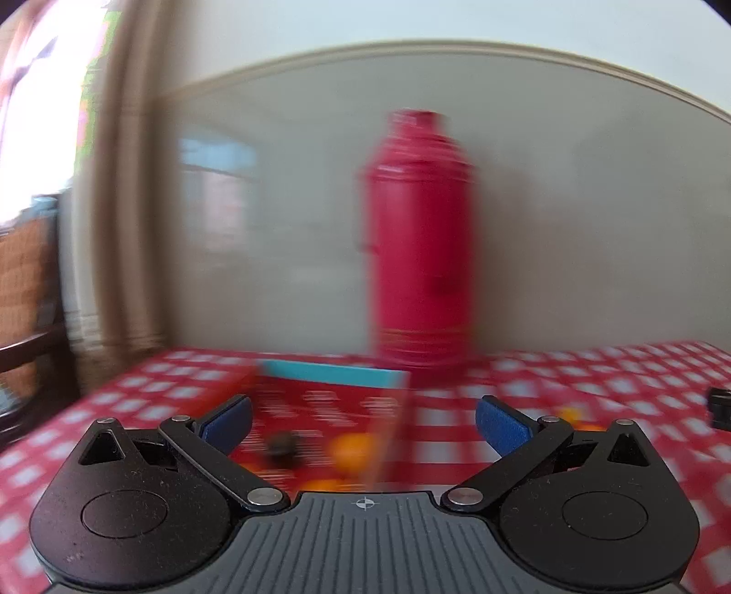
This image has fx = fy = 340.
Input: To list the dark fruit at x=283, y=446 ahead of the tall red thermos when naming things across the image from one edge to the other, which edge, left or right, do you begin at?
Output: left
Input: Suppose the image is rotated so its left edge becomes the top edge. Would the dark fruit at x=283, y=446 be below or above the tall red thermos?
Output: above
